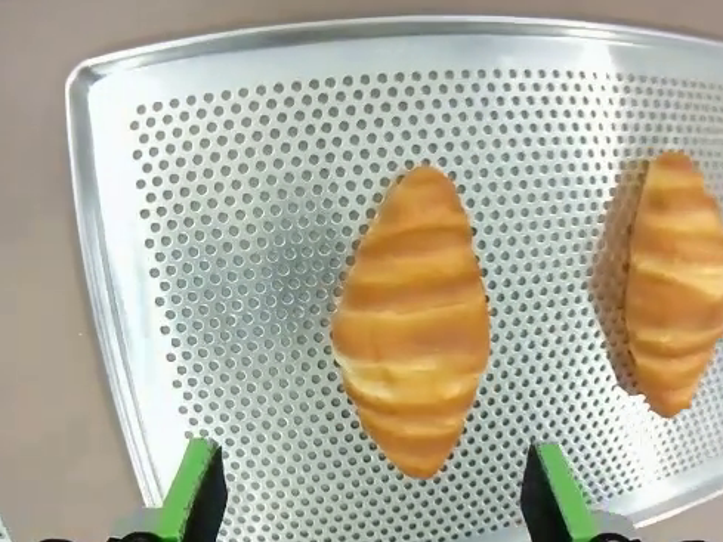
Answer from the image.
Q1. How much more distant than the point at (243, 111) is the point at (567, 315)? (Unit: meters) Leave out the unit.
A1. 0.036

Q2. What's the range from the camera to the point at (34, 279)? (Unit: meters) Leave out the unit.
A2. 0.235

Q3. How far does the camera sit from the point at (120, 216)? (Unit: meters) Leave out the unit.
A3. 0.235

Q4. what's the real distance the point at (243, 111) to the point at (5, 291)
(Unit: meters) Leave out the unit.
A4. 0.153

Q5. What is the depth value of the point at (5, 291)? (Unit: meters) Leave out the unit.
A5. 0.234

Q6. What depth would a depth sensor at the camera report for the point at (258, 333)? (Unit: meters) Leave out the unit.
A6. 0.253

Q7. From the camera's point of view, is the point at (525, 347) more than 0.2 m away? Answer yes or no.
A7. yes

